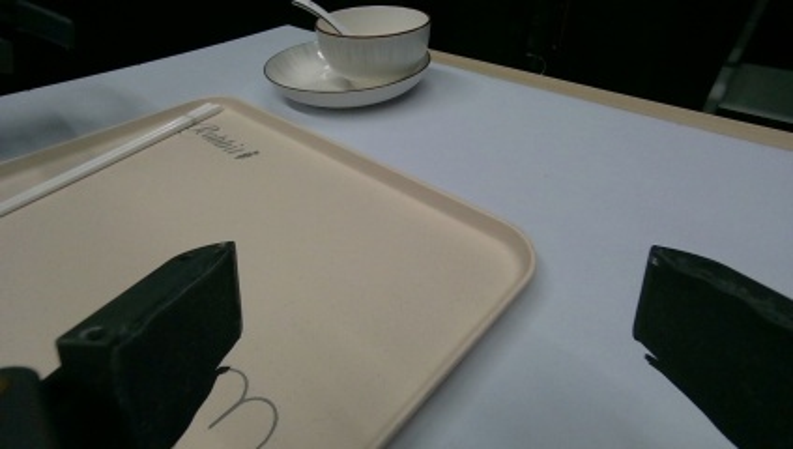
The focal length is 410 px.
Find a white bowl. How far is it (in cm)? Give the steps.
Position in the image: (380, 53)
Edge pixels: (318, 43), (427, 43)
Apparent size = 427 - 318 = 109 px
Physical size ~ 10.5 cm
Distance = focal length * physical size / apparent size = 410 * 10.5 / 109 = 39.5 cm
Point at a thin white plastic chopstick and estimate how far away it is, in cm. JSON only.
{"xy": [208, 109], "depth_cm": 40.3}
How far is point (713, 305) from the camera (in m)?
0.072
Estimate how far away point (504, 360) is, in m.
0.190
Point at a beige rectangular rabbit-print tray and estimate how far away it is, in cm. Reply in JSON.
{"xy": [384, 270], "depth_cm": 23.5}
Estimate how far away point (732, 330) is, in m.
0.069
